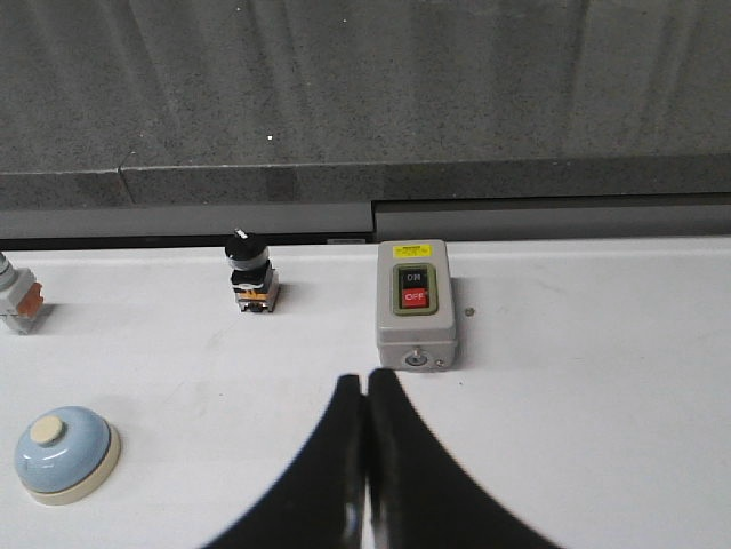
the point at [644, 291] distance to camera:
475mm.
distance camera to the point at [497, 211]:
521mm.
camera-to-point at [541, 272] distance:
500mm.
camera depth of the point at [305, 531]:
63mm.
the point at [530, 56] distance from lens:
622mm.
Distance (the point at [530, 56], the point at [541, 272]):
266mm.
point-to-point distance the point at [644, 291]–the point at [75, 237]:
541mm.
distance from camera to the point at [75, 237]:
579mm.
